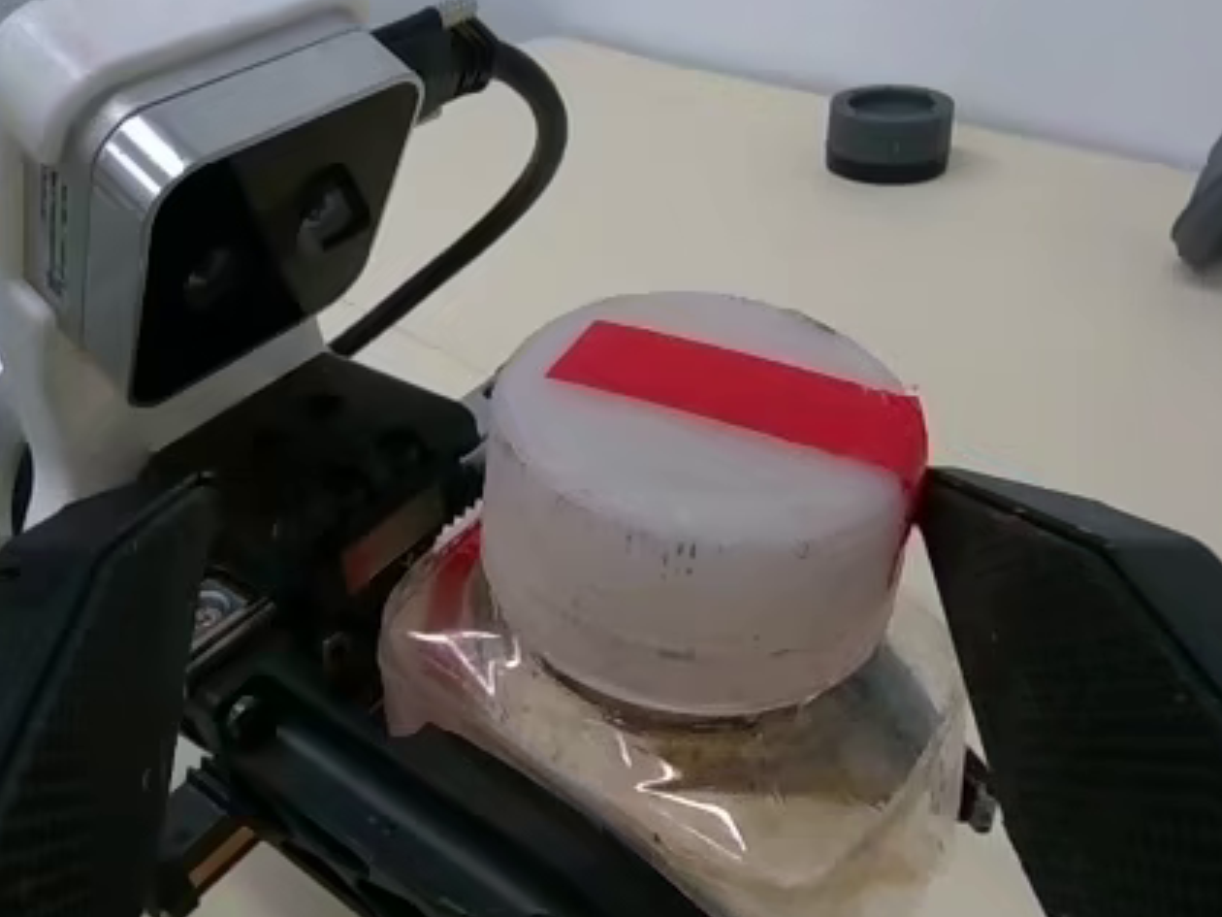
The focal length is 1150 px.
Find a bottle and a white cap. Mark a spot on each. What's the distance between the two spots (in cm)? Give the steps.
Bottle: at (659, 621), depth: about 9.6 cm
White cap: at (691, 563), depth: about 9.3 cm
Difference in the image plane: about 0.6 cm
Depth difference = 9.6 - 9.3 = 0.3 cm
Distance = sqrt(difference in the image plane^2 + depth difference^2) = sqrt(0.6^2 + 0.3^2) = 0.7 cm
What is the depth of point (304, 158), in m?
0.126
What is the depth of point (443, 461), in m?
0.160
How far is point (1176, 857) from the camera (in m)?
0.067
